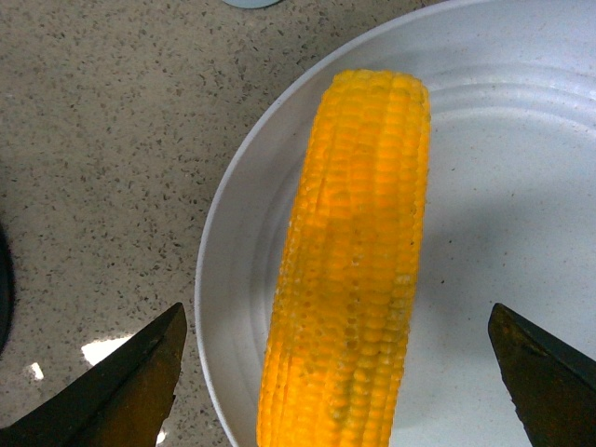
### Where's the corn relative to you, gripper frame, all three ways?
0.007 meters right; 0.004 meters up; 0.013 meters forward

